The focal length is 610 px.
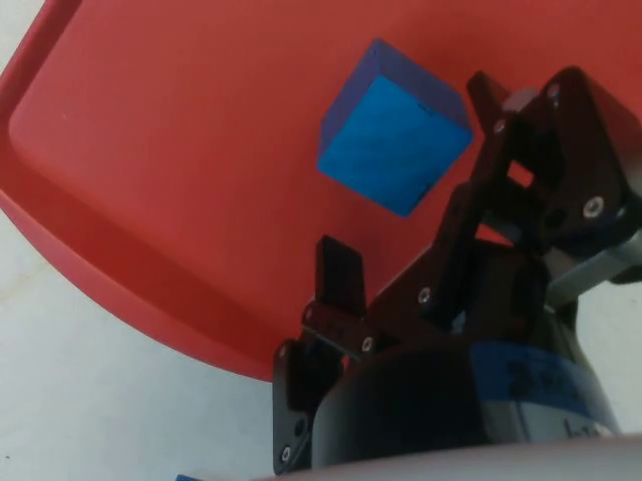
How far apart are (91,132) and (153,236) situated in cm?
6.7

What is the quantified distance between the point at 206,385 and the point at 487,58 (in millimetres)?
279

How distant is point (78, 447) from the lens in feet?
1.538

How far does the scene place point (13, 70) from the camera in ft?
0.979

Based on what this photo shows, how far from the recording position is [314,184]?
1.083 ft

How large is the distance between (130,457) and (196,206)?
240 mm

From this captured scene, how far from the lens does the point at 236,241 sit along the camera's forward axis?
35.2 centimetres

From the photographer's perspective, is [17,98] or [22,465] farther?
[22,465]

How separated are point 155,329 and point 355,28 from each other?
20.0 cm

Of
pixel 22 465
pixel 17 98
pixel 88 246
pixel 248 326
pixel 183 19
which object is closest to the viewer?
pixel 183 19

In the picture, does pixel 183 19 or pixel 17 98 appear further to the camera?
pixel 17 98

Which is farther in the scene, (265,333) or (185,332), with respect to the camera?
(265,333)

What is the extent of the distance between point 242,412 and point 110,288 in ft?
0.492

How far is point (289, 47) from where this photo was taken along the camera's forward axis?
0.948ft

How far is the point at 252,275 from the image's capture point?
366 mm

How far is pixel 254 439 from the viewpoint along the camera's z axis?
458 millimetres

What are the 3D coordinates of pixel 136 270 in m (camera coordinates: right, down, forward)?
(-0.106, 0.011, 0.349)

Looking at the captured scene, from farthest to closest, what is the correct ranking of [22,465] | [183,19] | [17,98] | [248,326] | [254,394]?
[22,465] > [254,394] > [248,326] > [17,98] > [183,19]

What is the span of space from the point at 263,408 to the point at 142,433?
9.6cm

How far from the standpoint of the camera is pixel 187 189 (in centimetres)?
33.4

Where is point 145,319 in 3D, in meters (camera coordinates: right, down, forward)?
(-0.102, 0.039, 0.353)

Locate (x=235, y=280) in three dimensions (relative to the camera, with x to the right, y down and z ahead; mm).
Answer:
(-53, 17, 369)

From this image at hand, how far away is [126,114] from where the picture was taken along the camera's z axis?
311 mm
